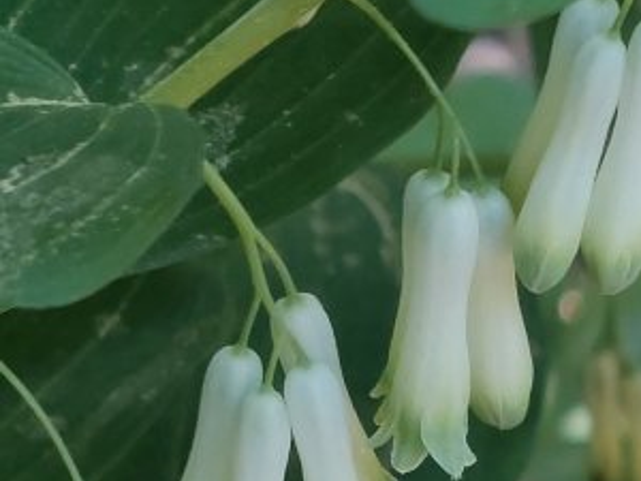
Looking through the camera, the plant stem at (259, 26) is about 182 mm away.
